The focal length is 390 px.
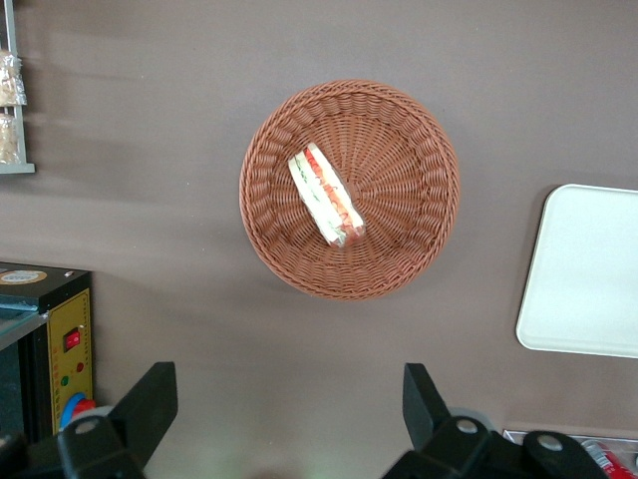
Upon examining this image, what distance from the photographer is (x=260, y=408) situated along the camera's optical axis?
649 mm

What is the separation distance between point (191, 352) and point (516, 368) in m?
0.534

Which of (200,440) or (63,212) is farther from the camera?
(200,440)

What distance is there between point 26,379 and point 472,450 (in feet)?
1.896

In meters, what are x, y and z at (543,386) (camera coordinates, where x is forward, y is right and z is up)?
(0.642, 0.371, -0.237)

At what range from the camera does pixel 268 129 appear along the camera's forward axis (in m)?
0.501

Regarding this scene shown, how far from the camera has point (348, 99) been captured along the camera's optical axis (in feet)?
1.663

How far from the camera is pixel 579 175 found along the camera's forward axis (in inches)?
22.31

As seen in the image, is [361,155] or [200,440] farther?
[200,440]

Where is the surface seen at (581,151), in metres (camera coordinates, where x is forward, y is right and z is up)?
(0.559, 0.378, 0.136)

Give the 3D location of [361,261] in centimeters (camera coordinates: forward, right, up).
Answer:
(58.0, 5.9, -2.6)

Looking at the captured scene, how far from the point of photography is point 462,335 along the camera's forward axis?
2.040 ft

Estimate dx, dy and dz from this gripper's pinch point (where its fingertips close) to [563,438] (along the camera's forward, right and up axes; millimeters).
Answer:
(-67, 73, 4)

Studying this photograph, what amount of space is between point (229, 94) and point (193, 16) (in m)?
0.108

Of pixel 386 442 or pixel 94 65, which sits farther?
pixel 386 442

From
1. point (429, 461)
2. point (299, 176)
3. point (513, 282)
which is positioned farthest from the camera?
point (513, 282)

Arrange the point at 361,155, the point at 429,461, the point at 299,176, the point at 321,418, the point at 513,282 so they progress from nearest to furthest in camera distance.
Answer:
the point at 429,461, the point at 299,176, the point at 361,155, the point at 513,282, the point at 321,418

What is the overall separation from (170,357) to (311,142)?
1.345ft

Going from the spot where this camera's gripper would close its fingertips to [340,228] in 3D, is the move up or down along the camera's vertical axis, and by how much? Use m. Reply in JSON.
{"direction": "up", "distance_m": 0.073}

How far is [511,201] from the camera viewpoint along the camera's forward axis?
1.886ft

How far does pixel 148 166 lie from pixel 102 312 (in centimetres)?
24.7

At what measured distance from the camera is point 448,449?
95 mm

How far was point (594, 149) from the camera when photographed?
1.833ft

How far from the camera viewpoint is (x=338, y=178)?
50.8 cm

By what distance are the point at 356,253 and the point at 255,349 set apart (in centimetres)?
22.7

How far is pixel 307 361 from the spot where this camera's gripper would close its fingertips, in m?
0.487

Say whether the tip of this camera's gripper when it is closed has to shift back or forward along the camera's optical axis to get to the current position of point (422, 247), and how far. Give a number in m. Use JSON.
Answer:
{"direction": "forward", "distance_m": 0.385}
